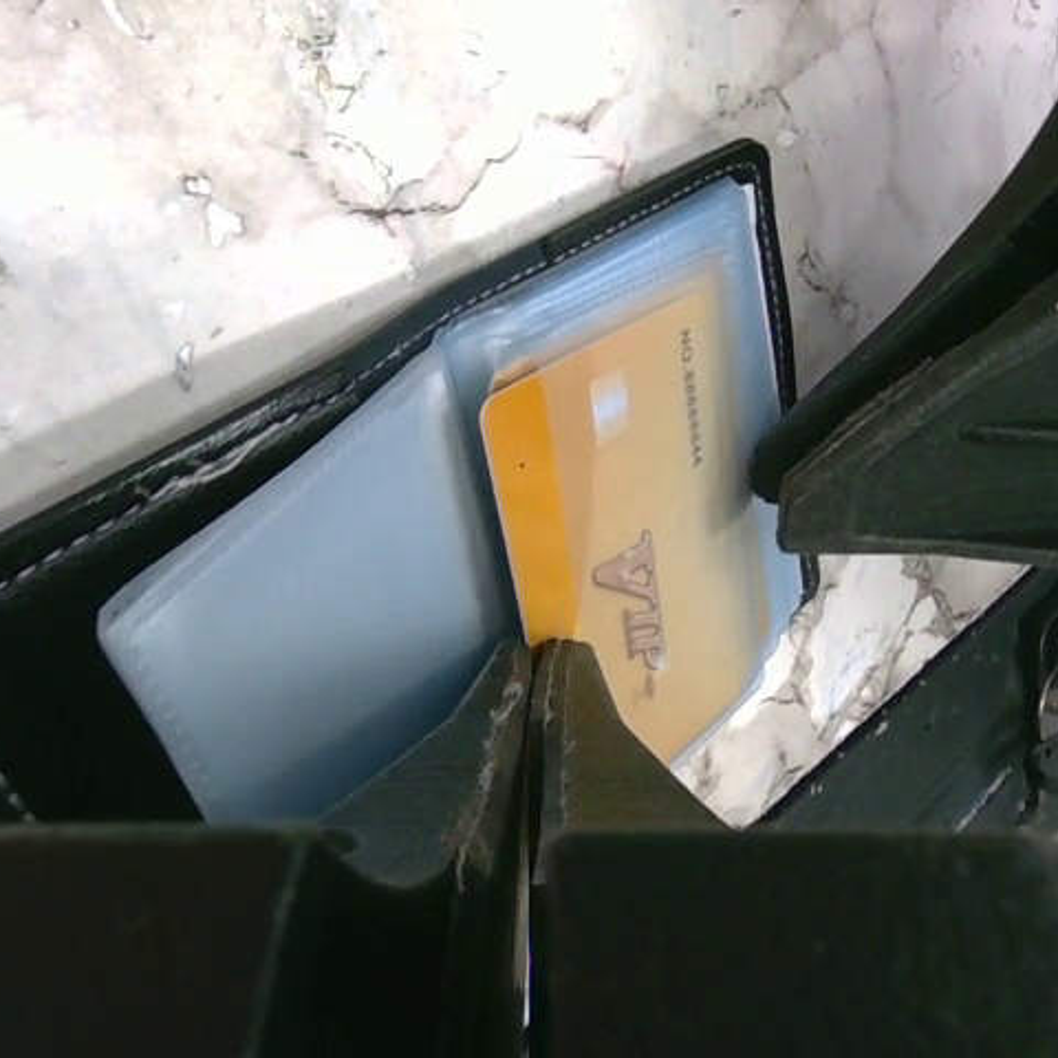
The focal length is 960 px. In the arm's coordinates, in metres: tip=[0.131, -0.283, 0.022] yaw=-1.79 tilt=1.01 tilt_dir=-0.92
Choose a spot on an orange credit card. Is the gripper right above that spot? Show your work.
Orange credit card: pixel (629, 530)
Going straight down, the gripper lands at: (491, 645)
Offset right in the picture ≈ 0.023 m
Offset up in the picture ≈ 0.017 m
Picture right, in the arm's axes = (cos(yaw), sin(yaw)) = (cos(-1.79), sin(-1.79)) = (-0.217, -0.976)
Picture up, in the arm's axes = (-sin(yaw), cos(yaw)) = (0.976, -0.217)
Move = offset right × picture right + offset up × picture up = 0.023 × (-0.217, -0.976) + 0.017 × (0.976, -0.217) = (0.012, -0.026) m
New position = tip + move = (0.131, -0.283) + (0.012, -0.026) = (0.143, -0.309) m
Distance to move = √(0.012² + (-0.026)²) = 0.029 m
Lined up (within 0.02 m)? 0.029 ≥ 0.02, so no
